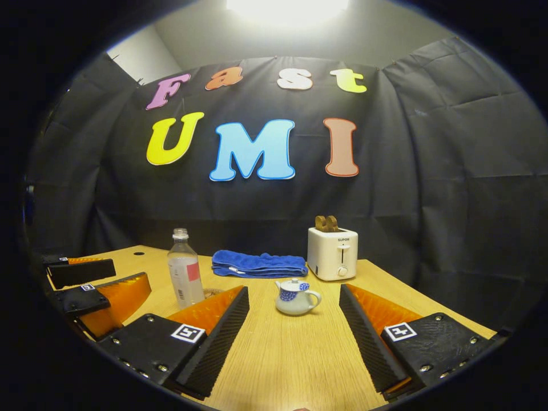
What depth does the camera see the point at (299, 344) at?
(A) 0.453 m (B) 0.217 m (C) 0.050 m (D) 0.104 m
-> (B)
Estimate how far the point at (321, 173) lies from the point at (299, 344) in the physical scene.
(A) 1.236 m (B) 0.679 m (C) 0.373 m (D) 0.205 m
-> (B)
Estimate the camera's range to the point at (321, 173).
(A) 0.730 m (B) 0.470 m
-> (A)
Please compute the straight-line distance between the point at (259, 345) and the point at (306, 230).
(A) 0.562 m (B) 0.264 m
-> (A)
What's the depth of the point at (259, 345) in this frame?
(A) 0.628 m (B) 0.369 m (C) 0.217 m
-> (C)
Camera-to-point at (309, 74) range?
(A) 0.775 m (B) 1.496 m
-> (A)
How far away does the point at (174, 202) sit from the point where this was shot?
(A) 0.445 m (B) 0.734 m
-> (B)
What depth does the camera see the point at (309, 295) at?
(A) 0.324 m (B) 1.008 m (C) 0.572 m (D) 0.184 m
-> (A)
